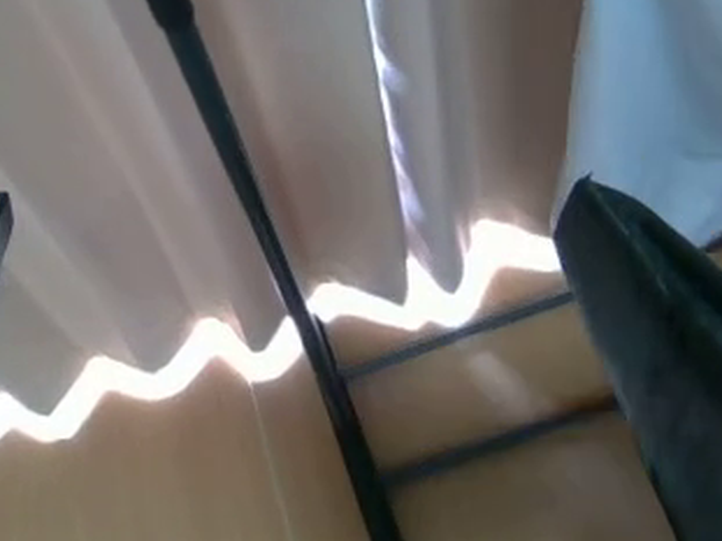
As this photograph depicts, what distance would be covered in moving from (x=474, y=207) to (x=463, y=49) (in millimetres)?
311

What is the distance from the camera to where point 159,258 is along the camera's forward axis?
986 millimetres

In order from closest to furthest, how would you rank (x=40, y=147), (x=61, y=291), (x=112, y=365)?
(x=40, y=147)
(x=61, y=291)
(x=112, y=365)

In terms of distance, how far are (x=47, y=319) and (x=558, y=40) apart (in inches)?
29.26

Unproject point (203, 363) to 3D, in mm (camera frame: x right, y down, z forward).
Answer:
(-254, 149, 1192)

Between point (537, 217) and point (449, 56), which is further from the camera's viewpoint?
point (537, 217)

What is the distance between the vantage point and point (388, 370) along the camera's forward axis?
3.756 ft

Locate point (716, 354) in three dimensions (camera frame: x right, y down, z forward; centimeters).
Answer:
(4.4, 1.0, 10.5)

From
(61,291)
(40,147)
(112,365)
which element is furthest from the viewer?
(112,365)

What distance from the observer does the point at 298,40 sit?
754 mm

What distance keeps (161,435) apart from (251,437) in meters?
0.15

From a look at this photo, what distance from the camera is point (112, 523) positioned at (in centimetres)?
108.5

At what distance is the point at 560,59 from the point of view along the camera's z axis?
871 mm

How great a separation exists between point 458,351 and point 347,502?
0.883ft

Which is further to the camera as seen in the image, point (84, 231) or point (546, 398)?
point (546, 398)

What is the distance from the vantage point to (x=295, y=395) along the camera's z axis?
3.763 feet

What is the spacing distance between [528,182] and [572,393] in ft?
0.95

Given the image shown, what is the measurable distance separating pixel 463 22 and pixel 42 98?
44.0cm

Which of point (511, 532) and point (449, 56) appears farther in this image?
point (511, 532)

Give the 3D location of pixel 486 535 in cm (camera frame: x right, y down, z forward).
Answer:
(15.0, 33.2, 100.4)

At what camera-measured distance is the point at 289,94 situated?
823mm

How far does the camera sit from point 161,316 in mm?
1077

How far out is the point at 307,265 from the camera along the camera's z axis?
1.11 metres
